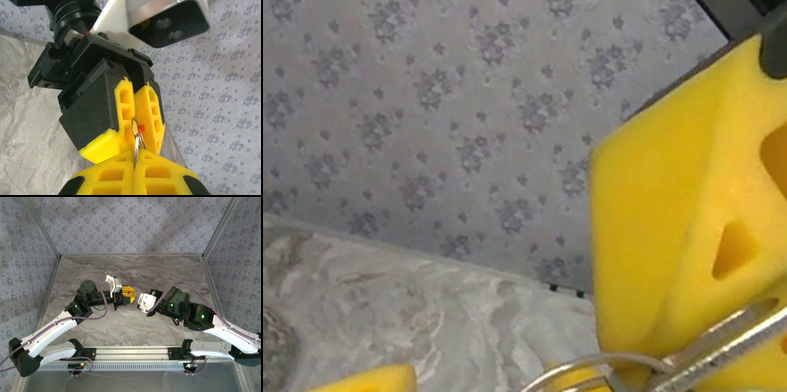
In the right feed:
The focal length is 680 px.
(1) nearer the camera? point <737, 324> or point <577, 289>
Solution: point <737, 324>
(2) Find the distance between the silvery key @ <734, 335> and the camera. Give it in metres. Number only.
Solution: 0.077
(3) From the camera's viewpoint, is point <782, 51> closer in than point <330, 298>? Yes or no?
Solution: Yes.
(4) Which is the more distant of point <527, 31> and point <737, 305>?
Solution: point <527, 31>
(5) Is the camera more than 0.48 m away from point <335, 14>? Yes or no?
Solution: Yes.
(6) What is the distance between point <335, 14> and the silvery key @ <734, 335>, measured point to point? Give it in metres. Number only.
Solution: 0.686
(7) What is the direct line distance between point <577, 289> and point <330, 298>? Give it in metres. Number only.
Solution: 0.304
